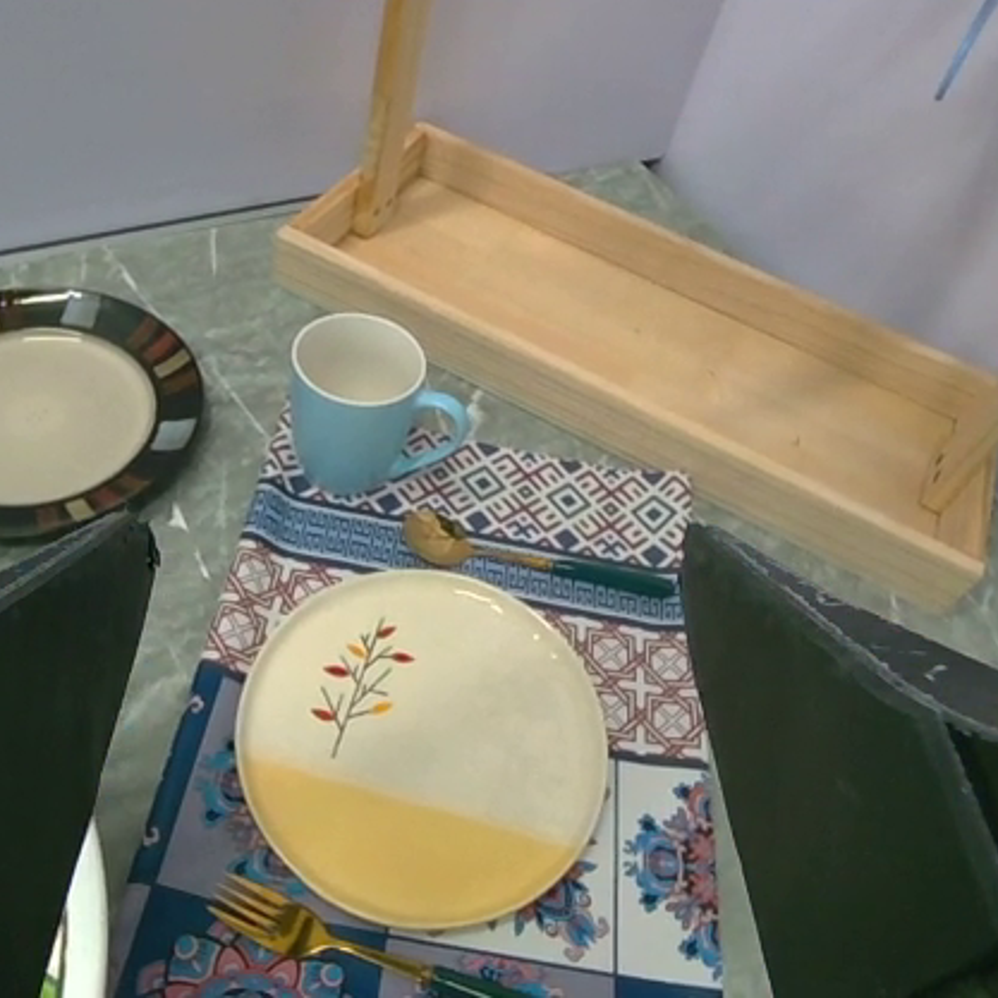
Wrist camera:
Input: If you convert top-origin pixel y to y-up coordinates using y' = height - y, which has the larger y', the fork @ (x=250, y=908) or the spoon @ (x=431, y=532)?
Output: the spoon
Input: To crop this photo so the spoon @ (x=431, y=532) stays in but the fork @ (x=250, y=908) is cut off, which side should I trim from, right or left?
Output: left
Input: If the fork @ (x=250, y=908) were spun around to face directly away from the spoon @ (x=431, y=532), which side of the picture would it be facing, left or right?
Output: left
